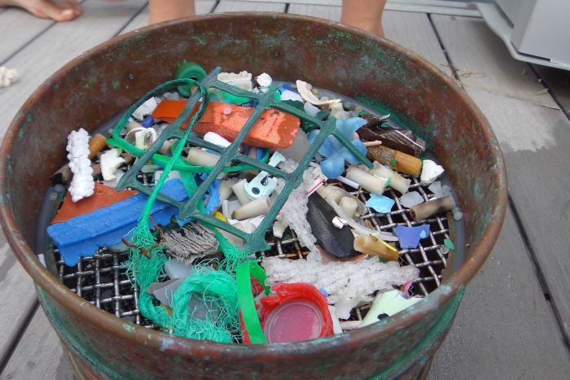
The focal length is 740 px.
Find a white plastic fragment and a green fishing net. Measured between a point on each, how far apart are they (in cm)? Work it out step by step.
White plastic fragment: pixel (339, 277), depth ≈ 33.8 cm
Green fishing net: pixel (208, 277), depth ≈ 32.4 cm
Difference across the image ≈ 5.9 cm
Depth difference = 33.8 − 32.4 = 1.4 cm
Straight-line distance = √(difference across the image² + depth difference²) = √(5.9² + 1.4²) = 6.1 cm
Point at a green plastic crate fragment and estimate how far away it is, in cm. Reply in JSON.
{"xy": [225, 155], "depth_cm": 35.9}
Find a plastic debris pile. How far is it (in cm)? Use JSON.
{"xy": [246, 208], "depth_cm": 35.4}
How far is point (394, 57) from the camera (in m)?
0.391
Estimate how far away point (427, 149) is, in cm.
40.1
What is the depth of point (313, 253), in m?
0.347
